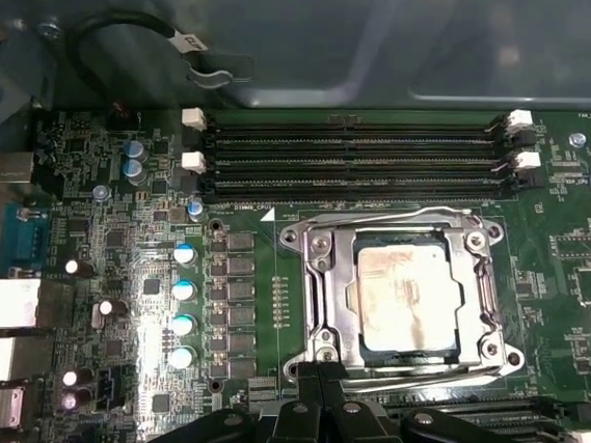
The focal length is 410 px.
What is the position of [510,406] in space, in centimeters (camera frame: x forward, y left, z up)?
(17.0, -9.0, -7.7)

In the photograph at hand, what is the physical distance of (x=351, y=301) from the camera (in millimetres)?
171

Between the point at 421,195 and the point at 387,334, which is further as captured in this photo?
the point at 421,195

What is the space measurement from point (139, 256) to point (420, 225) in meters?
0.123

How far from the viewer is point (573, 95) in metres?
0.201

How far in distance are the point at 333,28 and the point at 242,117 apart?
0.197 feet

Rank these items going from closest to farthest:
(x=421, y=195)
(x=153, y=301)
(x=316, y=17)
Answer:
(x=316, y=17) → (x=153, y=301) → (x=421, y=195)

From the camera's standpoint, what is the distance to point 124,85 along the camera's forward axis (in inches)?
6.84

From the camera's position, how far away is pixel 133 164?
0.573 feet

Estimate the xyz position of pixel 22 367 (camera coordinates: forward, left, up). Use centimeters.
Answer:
(14.0, 9.5, -5.1)

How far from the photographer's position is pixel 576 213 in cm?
19.6

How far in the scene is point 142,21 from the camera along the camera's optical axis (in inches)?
5.42

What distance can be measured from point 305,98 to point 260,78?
2.5 cm

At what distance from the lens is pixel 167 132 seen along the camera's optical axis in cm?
18.9

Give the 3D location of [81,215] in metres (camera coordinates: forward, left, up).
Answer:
(0.176, 0.092, 0.003)

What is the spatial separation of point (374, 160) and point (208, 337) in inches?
4.25

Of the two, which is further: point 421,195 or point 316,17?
point 421,195

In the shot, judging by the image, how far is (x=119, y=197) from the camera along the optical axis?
0.180 meters

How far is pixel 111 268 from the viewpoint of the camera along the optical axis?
0.563 feet

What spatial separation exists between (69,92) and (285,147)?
0.096 meters

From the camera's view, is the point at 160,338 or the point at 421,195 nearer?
the point at 160,338

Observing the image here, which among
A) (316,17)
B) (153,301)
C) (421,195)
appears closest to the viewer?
(316,17)

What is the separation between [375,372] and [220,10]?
0.492 ft
